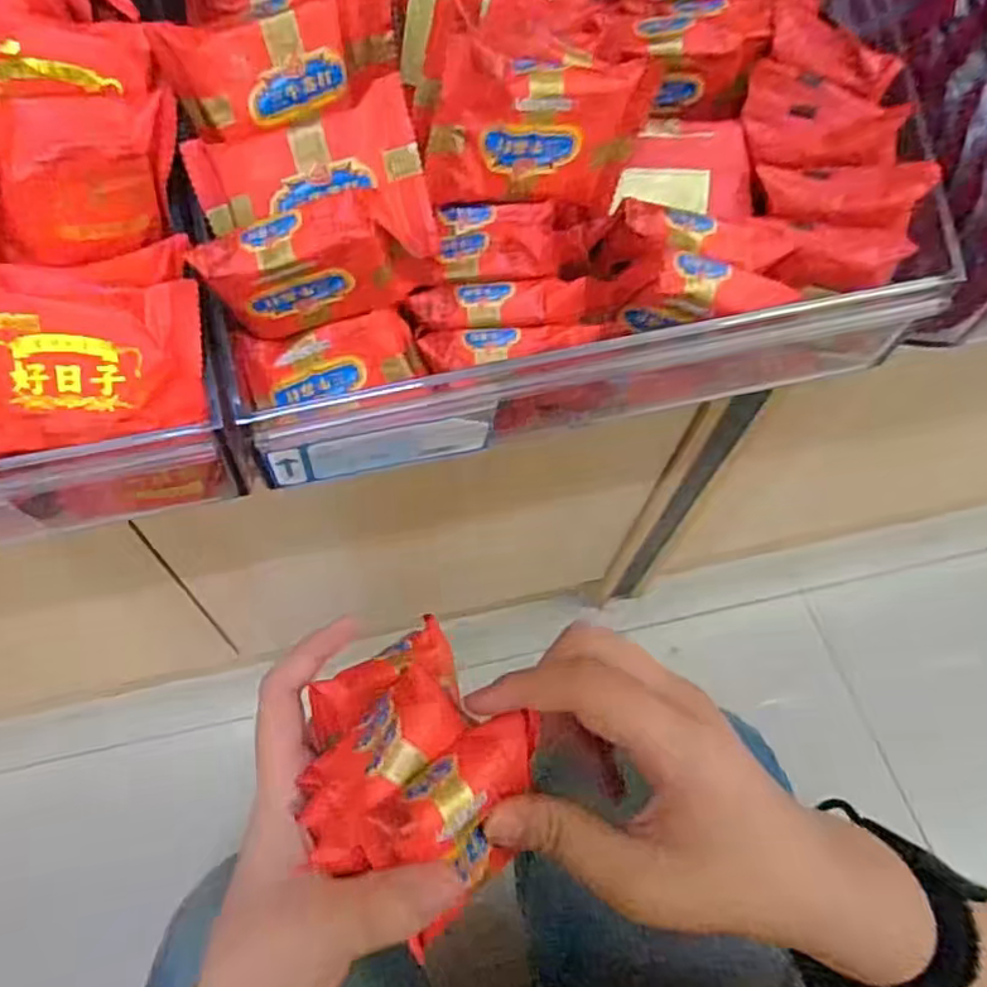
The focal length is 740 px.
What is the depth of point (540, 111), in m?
0.267
